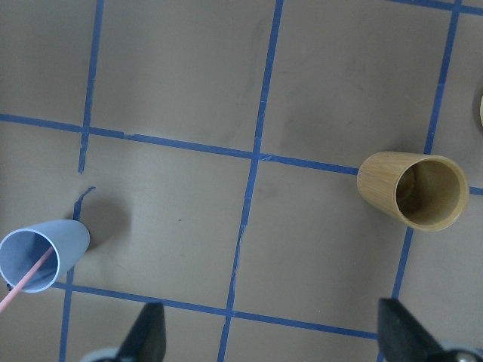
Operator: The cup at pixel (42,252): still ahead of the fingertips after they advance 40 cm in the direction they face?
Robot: no
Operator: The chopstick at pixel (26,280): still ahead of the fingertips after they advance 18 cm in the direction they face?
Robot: yes
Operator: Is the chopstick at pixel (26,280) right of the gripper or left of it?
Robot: left
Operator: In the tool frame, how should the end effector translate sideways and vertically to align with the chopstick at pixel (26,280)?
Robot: left by 27.6 cm, down by 8.8 cm
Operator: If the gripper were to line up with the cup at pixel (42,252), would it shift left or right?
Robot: left
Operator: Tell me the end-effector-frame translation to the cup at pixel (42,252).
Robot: left by 29.5 cm, down by 7.3 cm, forward by 32.6 cm
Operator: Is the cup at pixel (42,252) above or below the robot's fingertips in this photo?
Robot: above
